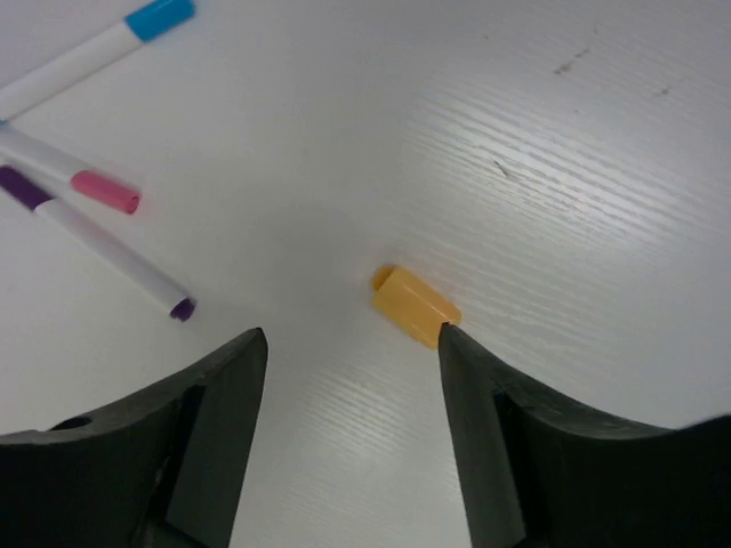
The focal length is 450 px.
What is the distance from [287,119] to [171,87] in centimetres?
5.9

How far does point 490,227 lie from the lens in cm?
21.4

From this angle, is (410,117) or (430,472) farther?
(430,472)

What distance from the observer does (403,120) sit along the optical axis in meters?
0.210

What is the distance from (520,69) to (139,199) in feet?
0.637

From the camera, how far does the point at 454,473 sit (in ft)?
0.776

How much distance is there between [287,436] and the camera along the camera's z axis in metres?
0.243

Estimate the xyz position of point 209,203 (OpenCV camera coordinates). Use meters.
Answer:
(-0.079, -0.037, 0.226)

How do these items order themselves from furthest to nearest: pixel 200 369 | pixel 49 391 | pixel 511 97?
pixel 49 391 → pixel 511 97 → pixel 200 369

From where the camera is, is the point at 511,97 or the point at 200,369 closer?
the point at 200,369

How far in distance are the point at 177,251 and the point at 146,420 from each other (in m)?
0.172

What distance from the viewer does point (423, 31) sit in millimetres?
203

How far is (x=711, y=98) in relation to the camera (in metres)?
0.196

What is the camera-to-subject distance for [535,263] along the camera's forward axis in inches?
8.46

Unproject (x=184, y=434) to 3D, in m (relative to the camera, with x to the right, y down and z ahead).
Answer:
(-0.033, 0.029, 0.082)

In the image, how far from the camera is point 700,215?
0.204 metres

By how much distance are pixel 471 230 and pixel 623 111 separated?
0.085 metres

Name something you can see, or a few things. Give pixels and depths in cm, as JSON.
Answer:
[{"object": "small orange eraser", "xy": [415, 305], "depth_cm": 21.5}]
